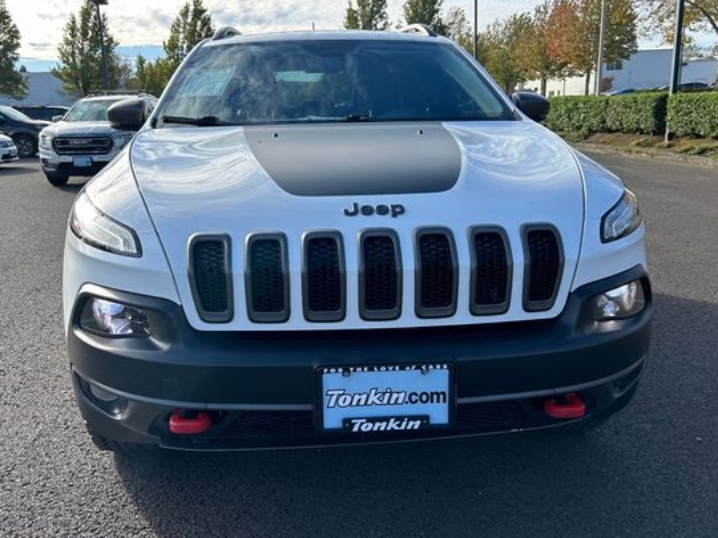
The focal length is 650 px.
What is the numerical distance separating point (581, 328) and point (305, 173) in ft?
3.42

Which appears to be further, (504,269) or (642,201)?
(642,201)

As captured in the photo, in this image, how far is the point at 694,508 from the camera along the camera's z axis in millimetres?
2328

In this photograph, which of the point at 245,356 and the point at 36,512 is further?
the point at 36,512

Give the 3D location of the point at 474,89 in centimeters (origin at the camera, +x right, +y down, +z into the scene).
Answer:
(61, -95, 347)

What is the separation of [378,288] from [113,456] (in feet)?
4.78

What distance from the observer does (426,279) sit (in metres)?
1.97

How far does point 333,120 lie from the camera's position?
314 centimetres

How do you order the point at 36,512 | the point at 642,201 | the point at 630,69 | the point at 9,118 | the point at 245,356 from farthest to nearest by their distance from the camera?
the point at 630,69 → the point at 9,118 → the point at 642,201 → the point at 36,512 → the point at 245,356

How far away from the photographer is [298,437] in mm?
1993

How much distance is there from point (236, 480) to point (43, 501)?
2.28 feet

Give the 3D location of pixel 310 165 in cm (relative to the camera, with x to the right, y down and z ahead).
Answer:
(-17, -37, 233)

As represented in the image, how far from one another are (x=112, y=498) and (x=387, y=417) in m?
1.13

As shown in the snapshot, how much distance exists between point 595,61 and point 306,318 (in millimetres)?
41722

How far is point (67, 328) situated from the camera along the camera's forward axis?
212cm

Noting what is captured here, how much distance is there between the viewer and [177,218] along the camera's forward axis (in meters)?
2.04

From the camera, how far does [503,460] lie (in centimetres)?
264

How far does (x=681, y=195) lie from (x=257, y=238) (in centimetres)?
951

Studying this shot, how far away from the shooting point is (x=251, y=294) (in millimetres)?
1919

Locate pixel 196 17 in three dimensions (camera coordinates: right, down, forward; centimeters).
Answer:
(-992, -1529, 3945)

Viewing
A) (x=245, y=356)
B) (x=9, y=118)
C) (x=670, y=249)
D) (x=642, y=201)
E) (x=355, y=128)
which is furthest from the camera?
(x=9, y=118)

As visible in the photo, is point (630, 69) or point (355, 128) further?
point (630, 69)

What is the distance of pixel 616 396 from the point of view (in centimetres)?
220
